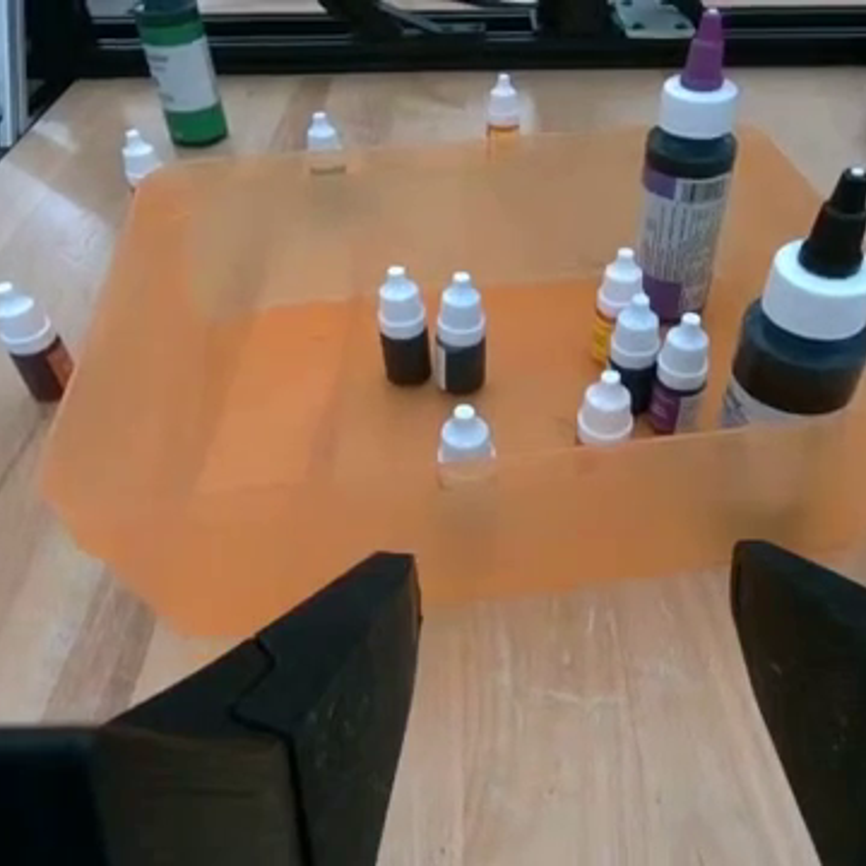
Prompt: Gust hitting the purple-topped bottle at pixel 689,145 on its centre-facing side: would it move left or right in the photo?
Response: right

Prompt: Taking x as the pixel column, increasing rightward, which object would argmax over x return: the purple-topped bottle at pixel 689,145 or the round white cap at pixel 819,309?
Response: the round white cap

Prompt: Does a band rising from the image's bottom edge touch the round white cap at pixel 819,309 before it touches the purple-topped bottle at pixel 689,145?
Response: yes

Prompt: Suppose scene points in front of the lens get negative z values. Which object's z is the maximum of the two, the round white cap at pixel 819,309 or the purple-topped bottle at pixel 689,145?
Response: the round white cap

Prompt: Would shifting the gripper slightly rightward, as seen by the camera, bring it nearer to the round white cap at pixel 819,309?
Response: yes

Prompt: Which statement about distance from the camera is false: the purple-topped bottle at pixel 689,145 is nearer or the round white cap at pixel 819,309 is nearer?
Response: the purple-topped bottle is nearer

